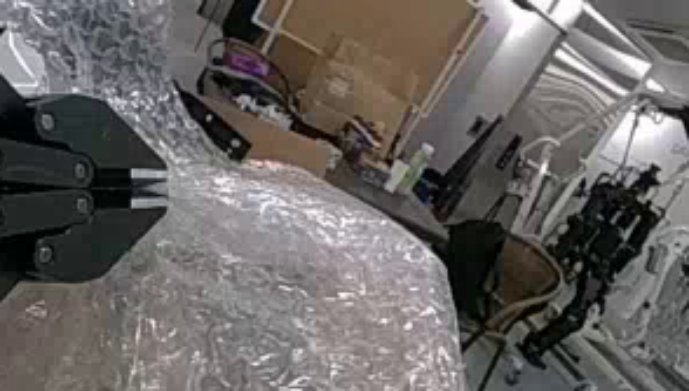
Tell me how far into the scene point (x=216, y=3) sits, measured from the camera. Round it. 554 cm
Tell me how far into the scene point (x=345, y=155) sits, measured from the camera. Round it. 168 cm
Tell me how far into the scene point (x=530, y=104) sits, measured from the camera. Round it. 463 cm
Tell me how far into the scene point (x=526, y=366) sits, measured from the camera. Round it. 306 cm
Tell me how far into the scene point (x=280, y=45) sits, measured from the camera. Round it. 335 cm
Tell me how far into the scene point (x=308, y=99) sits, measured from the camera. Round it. 183 cm
